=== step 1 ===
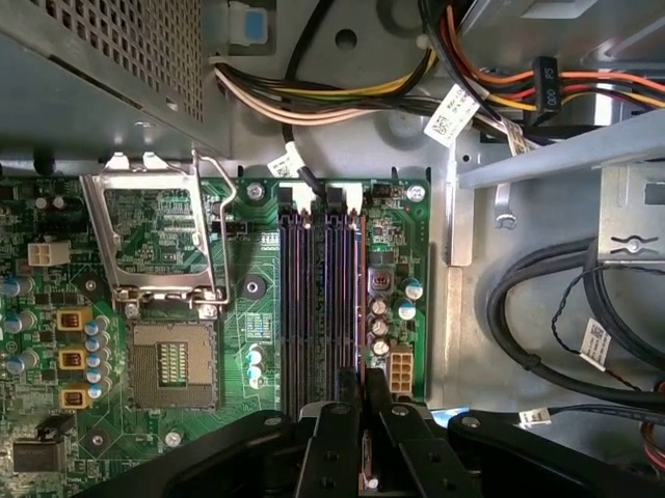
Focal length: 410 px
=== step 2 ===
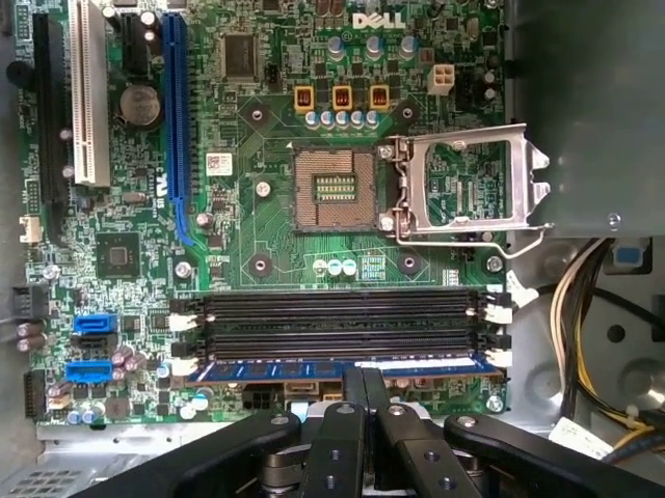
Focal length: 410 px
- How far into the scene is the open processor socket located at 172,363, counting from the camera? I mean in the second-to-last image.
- 0.190 meters
